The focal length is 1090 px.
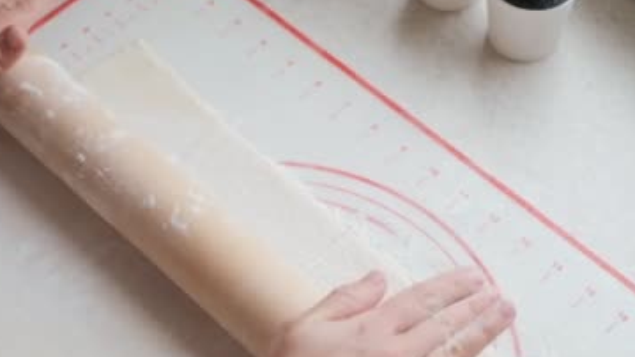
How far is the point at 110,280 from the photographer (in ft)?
2.94

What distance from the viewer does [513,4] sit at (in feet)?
3.19

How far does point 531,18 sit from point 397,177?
0.19 metres

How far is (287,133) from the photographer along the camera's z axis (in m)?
0.98

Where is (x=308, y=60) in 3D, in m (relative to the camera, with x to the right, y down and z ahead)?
(-0.01, -0.11, 1.02)

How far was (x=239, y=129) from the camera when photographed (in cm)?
98

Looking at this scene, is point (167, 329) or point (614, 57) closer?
point (167, 329)

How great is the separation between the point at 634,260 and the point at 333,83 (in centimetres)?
31

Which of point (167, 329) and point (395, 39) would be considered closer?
point (167, 329)

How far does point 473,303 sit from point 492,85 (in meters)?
0.28

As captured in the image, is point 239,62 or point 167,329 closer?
point 167,329

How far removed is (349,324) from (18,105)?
0.35m

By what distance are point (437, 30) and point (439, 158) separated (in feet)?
0.50

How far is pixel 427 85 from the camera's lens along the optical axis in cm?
101

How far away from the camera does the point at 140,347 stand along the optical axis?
0.86 meters

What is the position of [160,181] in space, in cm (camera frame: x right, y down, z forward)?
(-12, 0, 87)

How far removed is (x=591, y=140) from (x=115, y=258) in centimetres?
43

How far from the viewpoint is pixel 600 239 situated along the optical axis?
92 centimetres

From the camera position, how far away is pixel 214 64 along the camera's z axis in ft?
3.35

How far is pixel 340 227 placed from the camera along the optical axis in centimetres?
91

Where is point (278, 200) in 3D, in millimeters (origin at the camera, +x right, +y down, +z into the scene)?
(-33, 19, 920)
